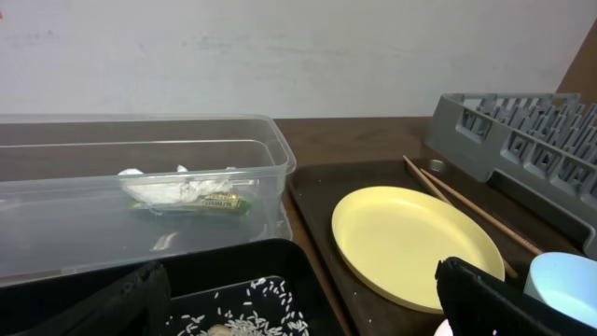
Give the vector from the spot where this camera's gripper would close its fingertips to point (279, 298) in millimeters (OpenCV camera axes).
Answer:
(-18, 81, 174)

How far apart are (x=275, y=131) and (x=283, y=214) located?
0.099 meters

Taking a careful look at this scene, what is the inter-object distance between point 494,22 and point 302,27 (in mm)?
455

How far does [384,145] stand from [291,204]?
0.900 feet

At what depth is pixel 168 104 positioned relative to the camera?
0.543m

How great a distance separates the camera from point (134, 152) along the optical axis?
0.349 metres

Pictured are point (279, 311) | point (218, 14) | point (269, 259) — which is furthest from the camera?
point (218, 14)

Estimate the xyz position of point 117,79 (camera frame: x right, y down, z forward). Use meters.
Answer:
(-0.305, -0.147, 0.498)

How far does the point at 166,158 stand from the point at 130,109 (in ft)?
0.769

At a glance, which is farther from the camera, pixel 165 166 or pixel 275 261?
pixel 165 166

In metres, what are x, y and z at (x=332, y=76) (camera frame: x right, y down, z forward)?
(0.064, -0.188, 0.617)

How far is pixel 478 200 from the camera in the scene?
44.8cm

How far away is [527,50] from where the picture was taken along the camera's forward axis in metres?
0.745

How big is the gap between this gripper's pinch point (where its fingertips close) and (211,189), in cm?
19.1

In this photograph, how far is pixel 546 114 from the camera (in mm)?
618

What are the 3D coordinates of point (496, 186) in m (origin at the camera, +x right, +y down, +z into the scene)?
(0.311, 0.028, 0.479)

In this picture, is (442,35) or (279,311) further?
(442,35)

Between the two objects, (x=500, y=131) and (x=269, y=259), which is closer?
(x=269, y=259)

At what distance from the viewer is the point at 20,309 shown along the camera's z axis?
218mm

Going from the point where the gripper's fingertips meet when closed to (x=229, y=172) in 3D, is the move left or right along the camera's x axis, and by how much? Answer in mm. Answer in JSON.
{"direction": "left", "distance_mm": 60}

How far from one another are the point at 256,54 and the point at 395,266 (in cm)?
42.5

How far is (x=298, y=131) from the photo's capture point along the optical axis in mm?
589

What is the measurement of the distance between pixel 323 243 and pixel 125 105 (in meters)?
0.423

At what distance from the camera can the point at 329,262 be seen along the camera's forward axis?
0.314 m

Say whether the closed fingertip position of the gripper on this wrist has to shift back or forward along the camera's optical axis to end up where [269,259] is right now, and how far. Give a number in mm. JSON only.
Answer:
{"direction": "forward", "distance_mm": 187}

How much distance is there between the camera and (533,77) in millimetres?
802

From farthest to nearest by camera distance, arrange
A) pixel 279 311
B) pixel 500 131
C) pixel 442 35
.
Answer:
1. pixel 442 35
2. pixel 500 131
3. pixel 279 311
